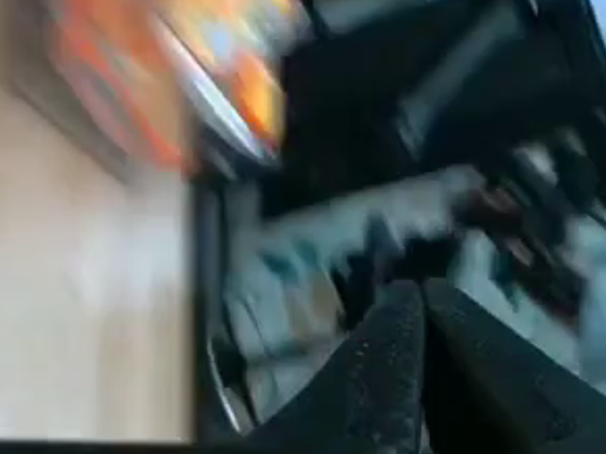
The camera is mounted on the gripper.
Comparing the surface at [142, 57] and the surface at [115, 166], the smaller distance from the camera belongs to the surface at [142, 57].
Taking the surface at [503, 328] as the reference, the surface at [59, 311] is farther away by 27.8 cm.
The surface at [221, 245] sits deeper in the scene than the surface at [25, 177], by 22.0 cm.
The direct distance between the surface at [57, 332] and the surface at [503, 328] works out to 31.4 cm.
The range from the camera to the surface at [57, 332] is 35.7 cm.
